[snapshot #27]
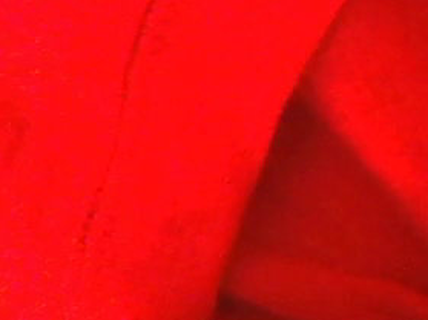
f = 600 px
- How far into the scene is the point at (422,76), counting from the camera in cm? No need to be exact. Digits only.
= 8
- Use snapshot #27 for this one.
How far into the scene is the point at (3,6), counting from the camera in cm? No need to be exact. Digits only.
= 10
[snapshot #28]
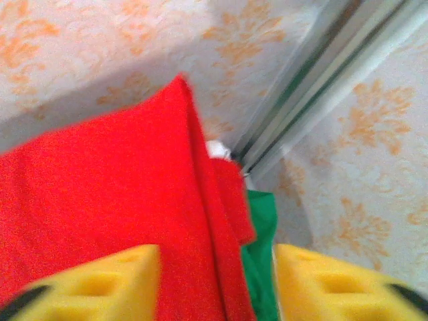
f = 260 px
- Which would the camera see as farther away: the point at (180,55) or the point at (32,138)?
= point at (32,138)
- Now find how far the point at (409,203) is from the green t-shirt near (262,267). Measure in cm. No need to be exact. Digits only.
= 13
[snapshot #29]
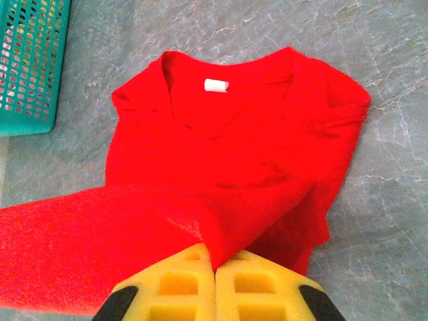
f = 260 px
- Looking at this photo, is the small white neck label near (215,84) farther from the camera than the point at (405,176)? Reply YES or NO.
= YES
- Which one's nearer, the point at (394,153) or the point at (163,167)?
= point at (394,153)
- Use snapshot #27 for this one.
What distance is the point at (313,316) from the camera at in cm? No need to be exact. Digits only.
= 9
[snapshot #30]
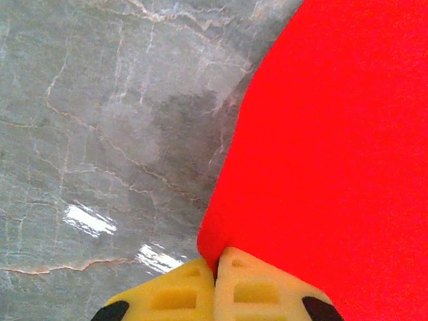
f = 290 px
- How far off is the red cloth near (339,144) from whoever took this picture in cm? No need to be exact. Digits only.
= 14
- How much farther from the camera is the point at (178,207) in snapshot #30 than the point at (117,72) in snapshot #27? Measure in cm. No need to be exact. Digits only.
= 4
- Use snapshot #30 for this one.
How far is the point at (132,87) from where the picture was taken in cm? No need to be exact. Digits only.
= 13
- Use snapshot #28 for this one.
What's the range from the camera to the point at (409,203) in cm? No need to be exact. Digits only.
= 16
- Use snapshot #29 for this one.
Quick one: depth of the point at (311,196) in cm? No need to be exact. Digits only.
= 19
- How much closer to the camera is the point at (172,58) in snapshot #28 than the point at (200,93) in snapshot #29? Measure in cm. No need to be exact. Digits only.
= 9
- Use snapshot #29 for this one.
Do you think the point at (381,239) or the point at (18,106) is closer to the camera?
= point at (381,239)
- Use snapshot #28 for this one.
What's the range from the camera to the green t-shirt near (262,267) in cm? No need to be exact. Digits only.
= 23
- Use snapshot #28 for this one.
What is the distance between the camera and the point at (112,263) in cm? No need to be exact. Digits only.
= 8
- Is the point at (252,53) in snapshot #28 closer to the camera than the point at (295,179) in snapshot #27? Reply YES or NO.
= NO
